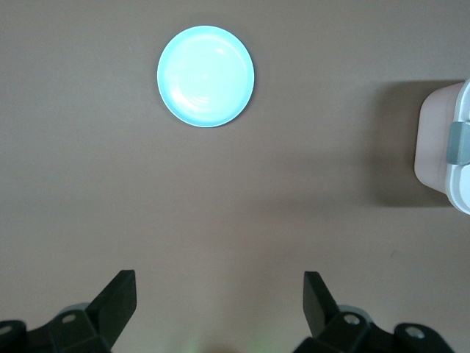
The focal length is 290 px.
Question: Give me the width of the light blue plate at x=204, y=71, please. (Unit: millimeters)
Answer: 184 mm.

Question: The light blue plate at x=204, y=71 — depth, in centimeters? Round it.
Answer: 55 cm.

